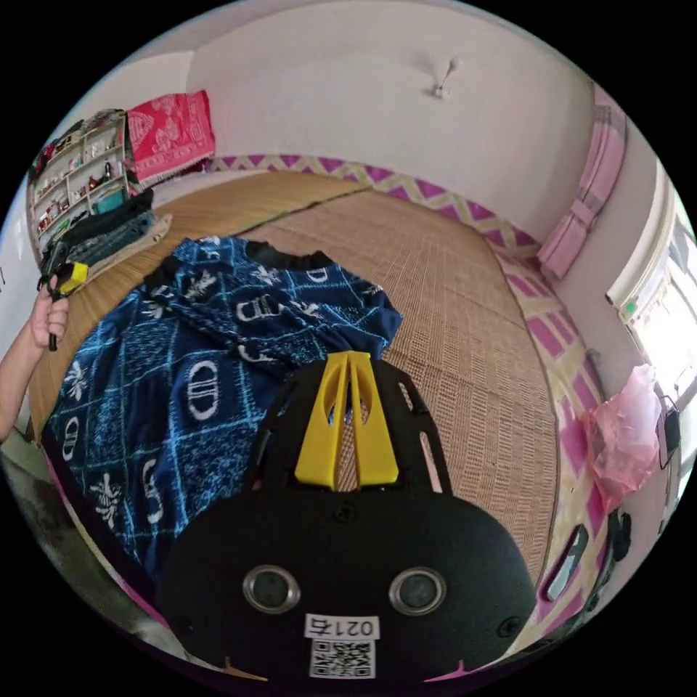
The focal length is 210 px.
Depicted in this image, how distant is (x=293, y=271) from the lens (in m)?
0.382

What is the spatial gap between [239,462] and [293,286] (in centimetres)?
29.6

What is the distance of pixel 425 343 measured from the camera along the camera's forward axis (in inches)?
13.96

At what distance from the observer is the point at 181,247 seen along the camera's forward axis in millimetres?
339

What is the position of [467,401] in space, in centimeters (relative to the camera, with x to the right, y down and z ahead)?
(18.5, 7.1, 29.6)

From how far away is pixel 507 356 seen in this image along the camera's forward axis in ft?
1.270

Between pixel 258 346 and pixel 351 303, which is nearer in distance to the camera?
pixel 258 346

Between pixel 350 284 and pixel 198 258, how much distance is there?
1.128ft

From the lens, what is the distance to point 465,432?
263 mm

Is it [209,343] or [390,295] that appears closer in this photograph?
[209,343]

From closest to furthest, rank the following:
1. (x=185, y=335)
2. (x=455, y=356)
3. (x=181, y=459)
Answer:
1. (x=181, y=459)
2. (x=185, y=335)
3. (x=455, y=356)

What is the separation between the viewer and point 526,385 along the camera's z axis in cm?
34.5

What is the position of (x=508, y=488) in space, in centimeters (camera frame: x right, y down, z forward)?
(23.0, 19.4, 21.4)

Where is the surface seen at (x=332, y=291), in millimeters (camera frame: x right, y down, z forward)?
(-38, -121, 371)

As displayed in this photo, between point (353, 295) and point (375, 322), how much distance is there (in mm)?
82

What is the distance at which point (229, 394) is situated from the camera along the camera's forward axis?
220mm

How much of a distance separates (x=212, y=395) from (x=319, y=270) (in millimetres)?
304

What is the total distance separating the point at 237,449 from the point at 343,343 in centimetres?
17.9

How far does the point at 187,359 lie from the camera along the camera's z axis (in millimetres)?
227

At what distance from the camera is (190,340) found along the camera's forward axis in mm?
246

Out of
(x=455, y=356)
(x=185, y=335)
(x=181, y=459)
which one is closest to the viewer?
(x=181, y=459)

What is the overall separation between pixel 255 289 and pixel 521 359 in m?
0.586
